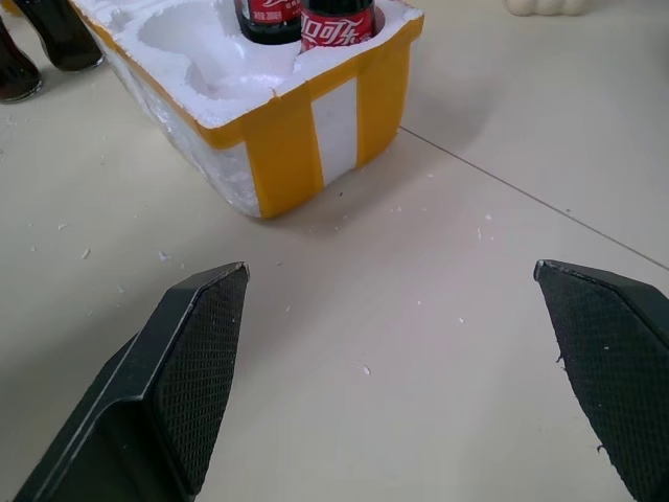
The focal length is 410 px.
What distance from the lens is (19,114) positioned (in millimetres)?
393

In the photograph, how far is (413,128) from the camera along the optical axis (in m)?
0.352

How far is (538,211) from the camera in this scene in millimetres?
295

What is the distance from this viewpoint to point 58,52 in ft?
1.341

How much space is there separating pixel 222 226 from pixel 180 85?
99 millimetres

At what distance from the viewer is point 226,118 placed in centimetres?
22.1

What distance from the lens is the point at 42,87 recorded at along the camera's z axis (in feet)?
1.374

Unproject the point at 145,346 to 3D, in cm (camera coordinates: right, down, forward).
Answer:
(-2.8, 1.5, 6.3)

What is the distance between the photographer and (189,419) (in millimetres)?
66

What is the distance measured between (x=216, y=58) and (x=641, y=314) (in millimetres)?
307

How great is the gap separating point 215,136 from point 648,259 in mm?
279

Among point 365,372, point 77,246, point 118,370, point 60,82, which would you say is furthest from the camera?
point 60,82

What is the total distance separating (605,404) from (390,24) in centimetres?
25.2

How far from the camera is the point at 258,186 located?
0.260 meters

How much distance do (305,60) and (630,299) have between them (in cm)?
22.6

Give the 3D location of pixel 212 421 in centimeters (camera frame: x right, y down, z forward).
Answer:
(-2.1, 3.1, 7.4)

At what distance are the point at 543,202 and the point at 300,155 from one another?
181mm

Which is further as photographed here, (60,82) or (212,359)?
(60,82)

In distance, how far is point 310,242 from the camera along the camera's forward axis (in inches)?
11.40

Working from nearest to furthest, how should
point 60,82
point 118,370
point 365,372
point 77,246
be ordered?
point 118,370 < point 365,372 < point 77,246 < point 60,82

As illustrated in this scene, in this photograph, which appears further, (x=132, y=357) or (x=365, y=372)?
(x=365, y=372)

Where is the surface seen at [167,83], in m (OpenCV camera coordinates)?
(-0.099, -0.103, 0.250)
